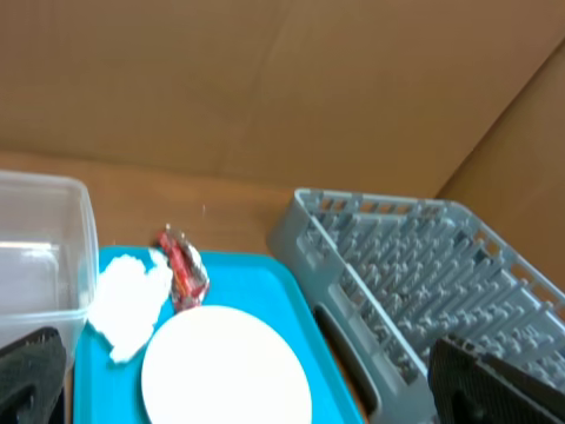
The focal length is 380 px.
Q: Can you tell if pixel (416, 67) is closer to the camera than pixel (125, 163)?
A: no
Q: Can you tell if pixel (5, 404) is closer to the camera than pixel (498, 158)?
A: yes
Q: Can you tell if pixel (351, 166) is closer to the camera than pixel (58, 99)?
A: no
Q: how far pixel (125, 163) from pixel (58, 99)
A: approx. 0.149 m
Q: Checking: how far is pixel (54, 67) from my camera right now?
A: approx. 0.503 m
